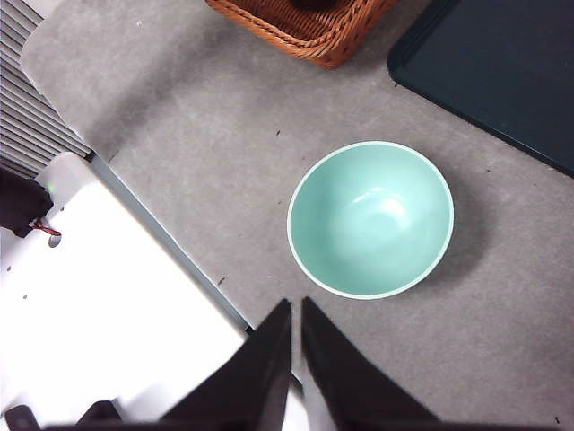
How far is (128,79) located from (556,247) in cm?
50.4

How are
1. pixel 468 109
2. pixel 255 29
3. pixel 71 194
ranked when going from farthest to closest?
pixel 71 194 > pixel 255 29 > pixel 468 109

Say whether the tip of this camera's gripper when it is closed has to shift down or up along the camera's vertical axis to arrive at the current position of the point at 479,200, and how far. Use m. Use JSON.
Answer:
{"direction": "up", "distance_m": 0.041}

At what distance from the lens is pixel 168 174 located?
17.54 inches

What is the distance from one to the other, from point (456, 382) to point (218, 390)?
0.262 m

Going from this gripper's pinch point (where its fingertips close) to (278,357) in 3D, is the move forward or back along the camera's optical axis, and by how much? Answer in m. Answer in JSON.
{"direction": "back", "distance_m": 0.035}

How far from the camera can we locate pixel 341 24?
1.144 ft

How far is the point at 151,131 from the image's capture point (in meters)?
0.477

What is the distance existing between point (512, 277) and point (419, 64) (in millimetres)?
209

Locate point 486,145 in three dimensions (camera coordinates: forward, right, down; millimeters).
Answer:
(336, 159, -57)

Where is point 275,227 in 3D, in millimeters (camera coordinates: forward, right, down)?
(378, -17, 12)

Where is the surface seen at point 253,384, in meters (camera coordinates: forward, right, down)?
(0.076, -0.008, 0.032)

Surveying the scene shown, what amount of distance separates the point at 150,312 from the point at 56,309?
121 millimetres

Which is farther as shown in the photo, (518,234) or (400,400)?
(518,234)

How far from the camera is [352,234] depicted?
0.345 m

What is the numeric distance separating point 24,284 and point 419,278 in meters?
0.438

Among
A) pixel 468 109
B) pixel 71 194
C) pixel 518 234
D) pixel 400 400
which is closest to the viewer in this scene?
pixel 400 400

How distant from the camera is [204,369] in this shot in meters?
0.354

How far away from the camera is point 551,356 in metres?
0.272

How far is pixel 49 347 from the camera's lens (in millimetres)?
420

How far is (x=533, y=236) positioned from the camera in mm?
300

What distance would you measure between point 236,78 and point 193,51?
84 millimetres

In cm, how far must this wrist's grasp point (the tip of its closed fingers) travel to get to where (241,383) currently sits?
4.8

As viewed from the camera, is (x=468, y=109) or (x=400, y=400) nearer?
(x=400, y=400)

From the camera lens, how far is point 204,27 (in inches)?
19.92

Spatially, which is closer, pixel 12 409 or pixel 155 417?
pixel 155 417

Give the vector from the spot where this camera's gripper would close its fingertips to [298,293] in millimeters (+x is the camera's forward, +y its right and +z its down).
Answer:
(227, 2, 39)
